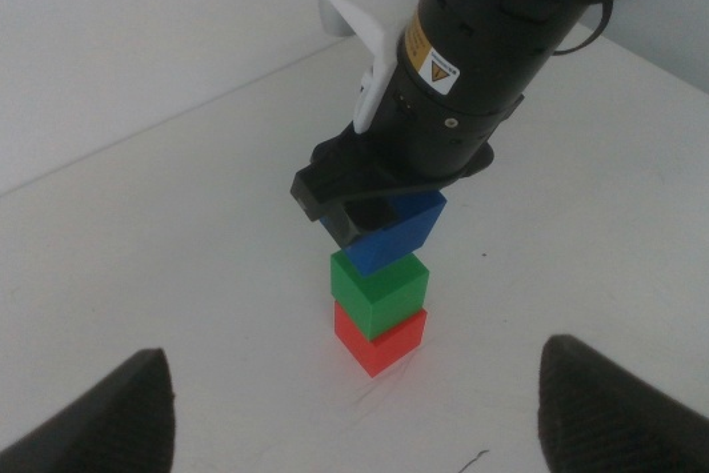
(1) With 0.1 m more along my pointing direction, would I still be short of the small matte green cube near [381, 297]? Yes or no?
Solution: yes
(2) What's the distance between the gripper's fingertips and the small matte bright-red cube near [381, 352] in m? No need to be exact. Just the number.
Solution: 0.34
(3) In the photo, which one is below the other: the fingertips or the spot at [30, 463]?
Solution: the spot at [30, 463]
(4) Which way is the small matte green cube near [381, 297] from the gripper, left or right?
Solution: right
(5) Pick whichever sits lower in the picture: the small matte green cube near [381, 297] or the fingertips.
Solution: the fingertips
